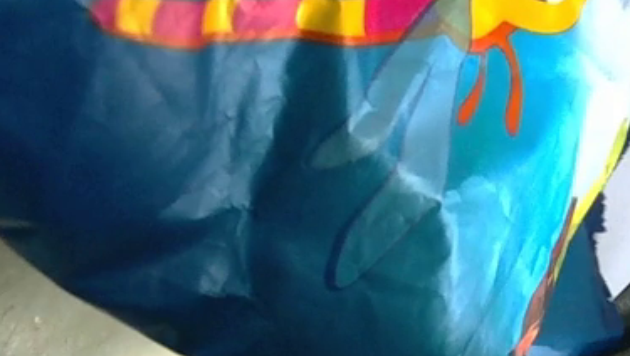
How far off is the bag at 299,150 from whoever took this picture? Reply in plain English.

The camera is 8 cm from the bag at 299,150.

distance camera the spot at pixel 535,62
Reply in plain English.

Roughly 10 cm from the viewpoint.

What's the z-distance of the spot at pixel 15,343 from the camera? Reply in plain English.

Approximately 11 cm.

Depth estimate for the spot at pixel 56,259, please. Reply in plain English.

Close to 8 cm.

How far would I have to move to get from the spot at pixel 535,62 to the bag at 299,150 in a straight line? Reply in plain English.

Roughly 4 cm.

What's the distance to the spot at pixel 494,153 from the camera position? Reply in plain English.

The camera is 9 cm from the spot at pixel 494,153.

